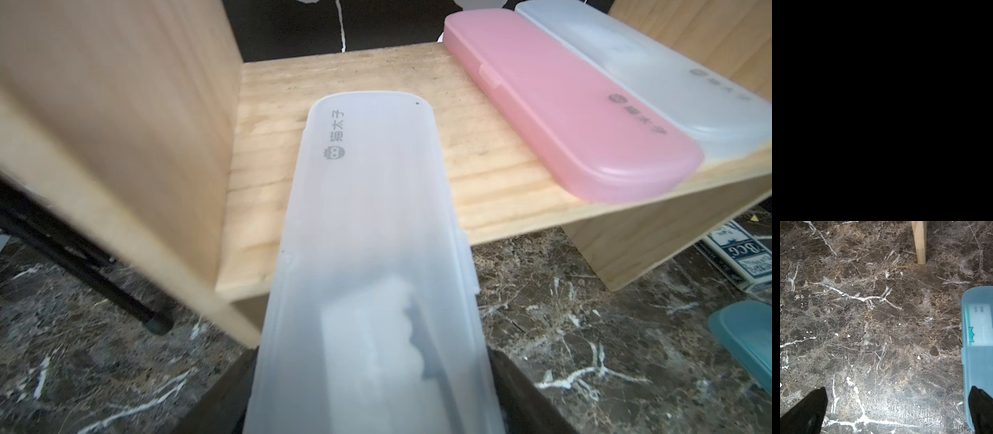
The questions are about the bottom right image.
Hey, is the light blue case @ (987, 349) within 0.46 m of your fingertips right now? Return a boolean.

True

